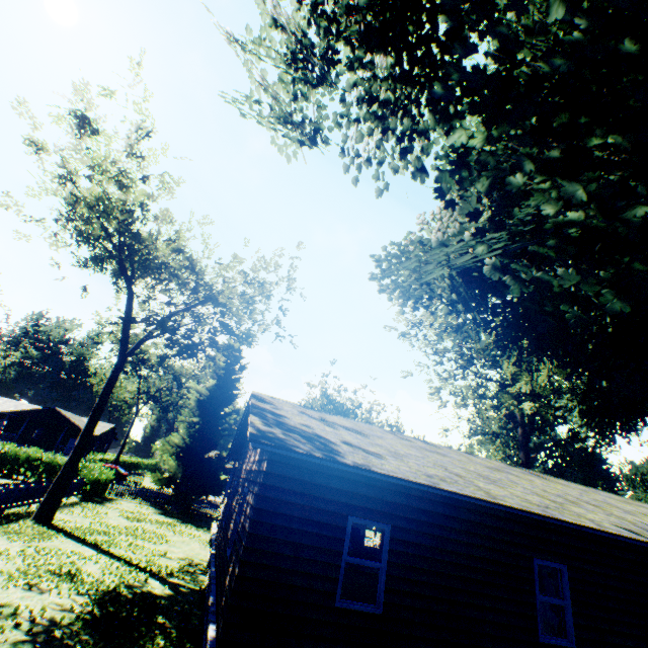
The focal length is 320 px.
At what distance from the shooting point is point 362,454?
757 centimetres

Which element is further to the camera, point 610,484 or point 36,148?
point 610,484

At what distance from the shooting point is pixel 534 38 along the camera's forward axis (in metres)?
7.13

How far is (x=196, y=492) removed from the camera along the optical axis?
90.3ft

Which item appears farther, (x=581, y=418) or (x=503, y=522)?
(x=581, y=418)

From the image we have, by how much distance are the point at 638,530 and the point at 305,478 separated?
9232 mm

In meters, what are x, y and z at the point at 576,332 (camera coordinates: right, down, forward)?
(7.55, 0.26, 9.68)

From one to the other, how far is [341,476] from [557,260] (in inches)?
325

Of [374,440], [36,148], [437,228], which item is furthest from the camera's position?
[36,148]

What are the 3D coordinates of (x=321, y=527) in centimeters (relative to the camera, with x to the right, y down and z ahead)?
(-5, 436, 696)

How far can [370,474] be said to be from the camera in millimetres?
6480

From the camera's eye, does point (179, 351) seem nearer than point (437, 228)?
No

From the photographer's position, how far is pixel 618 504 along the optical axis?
41.3 feet

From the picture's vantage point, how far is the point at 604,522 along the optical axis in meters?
8.27

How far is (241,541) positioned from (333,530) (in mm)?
1987

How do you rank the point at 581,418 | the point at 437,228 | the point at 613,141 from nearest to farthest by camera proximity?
1. the point at 613,141
2. the point at 437,228
3. the point at 581,418

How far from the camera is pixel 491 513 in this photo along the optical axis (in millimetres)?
8211

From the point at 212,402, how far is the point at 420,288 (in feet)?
80.4

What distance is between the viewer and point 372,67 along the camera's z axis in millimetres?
7742

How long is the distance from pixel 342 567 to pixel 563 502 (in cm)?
699

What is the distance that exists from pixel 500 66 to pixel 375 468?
28.8ft

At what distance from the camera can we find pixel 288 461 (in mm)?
7270

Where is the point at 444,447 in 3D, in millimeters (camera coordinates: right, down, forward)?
(5193, 5280, 13906)
